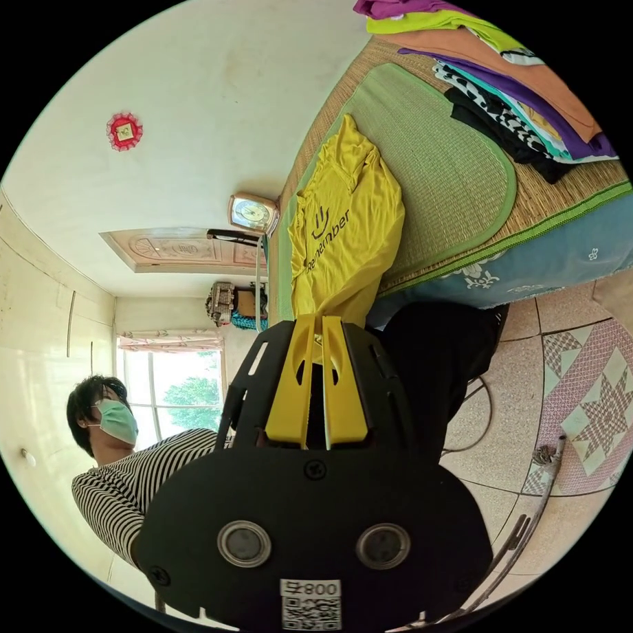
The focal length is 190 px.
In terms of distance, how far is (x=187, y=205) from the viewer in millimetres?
1007

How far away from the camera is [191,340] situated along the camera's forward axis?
2639mm

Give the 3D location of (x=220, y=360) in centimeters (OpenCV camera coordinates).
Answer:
(-153.8, 69.9, 283.6)

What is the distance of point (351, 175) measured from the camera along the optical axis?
1.315 ft

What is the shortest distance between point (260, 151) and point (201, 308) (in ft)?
8.770

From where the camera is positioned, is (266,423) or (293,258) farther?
(293,258)

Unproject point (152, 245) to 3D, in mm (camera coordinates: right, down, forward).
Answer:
(-1580, -696, 1387)

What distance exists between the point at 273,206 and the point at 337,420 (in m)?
1.286

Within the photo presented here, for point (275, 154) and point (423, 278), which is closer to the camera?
point (423, 278)

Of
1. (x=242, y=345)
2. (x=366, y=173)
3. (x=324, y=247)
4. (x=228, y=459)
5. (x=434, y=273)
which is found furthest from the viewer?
(x=242, y=345)

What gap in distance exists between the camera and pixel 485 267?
0.185 metres

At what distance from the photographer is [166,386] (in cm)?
257.4

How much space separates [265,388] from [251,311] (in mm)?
2631

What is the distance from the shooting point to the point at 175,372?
2.659 meters

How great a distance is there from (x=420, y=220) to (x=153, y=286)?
3.126 metres

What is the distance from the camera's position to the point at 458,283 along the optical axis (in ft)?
0.773

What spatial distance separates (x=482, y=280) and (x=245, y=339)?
316.0cm

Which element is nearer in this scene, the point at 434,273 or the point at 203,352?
the point at 434,273

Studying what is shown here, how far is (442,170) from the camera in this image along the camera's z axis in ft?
0.657

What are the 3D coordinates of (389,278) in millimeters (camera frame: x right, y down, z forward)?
(124, -65, 313)

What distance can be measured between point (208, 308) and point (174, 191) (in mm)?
1798

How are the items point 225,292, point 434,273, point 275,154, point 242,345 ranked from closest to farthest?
point 434,273 → point 275,154 → point 225,292 → point 242,345

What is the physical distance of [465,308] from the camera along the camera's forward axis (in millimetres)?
272
